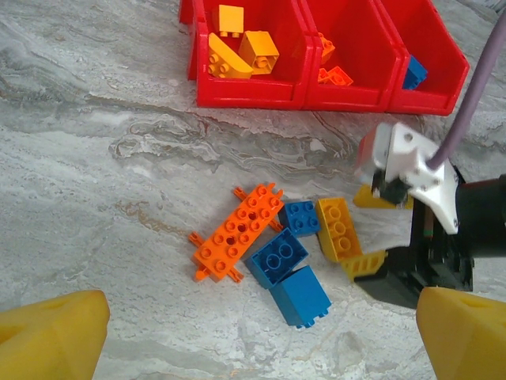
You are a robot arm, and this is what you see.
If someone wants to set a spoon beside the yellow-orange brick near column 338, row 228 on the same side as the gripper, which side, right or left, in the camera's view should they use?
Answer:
Left
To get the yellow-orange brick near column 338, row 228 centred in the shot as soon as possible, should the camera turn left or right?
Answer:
Right
